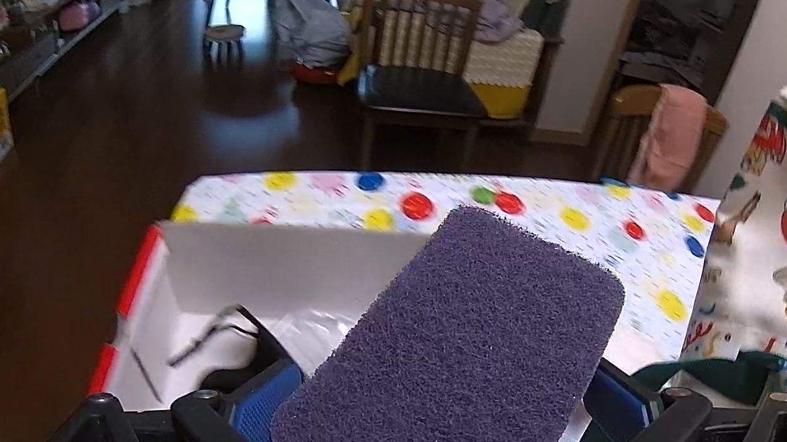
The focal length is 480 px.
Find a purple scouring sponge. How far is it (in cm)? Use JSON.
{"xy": [455, 385], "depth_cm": 11.2}
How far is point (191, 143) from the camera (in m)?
1.840
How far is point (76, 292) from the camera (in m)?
1.157
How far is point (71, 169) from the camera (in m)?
1.557
